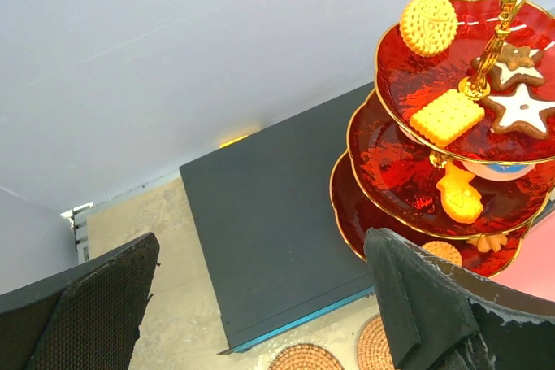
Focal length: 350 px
**Question:** If this photo were turned upside down, which would then appear higher in it: the orange pastry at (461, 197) or the round cookie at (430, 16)?
A: the round cookie B: the orange pastry
**Answer:** B

**Question:** If the photo were flipped horizontally, which side would the round cookie be on, right or left?
A: right B: left
**Answer:** B

**Question:** After a quarter turn to the left, which edge would the gold handle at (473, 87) be closer to, the top or bottom?
A: top B: bottom
**Answer:** A

**Question:** Suppose the image is a map with north at the bottom. Is the gold handle north of the round cookie?
A: no B: yes
**Answer:** B

**Question:** After applying np.flipud to the image, which would appear lower, the orange pastry or the gold handle?
A: the orange pastry B: the gold handle
**Answer:** B

